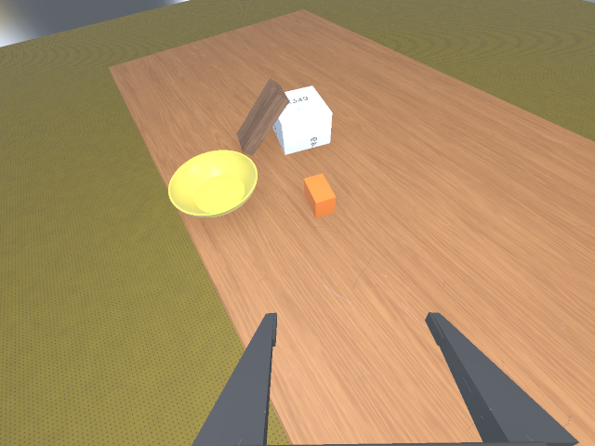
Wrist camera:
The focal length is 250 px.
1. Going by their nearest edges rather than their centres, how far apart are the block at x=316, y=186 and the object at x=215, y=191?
5.6cm
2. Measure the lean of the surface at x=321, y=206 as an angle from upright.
1°
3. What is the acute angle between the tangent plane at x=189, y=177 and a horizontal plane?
51°
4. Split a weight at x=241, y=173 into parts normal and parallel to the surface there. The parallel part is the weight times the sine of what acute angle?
43°
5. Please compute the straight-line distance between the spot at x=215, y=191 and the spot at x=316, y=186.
13.4cm
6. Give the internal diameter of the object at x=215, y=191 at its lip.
10.3cm
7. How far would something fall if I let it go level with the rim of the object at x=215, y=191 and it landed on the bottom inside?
2.5cm
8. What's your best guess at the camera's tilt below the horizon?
56°
